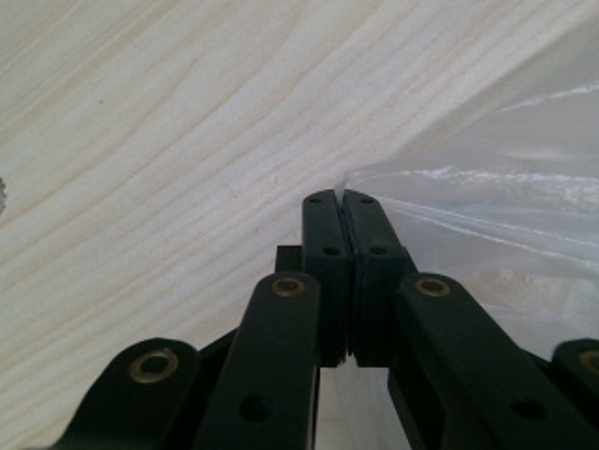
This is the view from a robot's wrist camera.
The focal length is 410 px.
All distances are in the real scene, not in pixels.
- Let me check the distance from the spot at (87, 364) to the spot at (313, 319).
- Around 12.1 cm.
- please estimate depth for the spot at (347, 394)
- It's roughly 12.6 cm from the lens.
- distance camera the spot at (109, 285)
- 15.2 cm.
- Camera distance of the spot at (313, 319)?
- The spot at (313, 319) sits about 6.7 cm away.
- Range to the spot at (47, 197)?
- Maybe 16.4 cm.
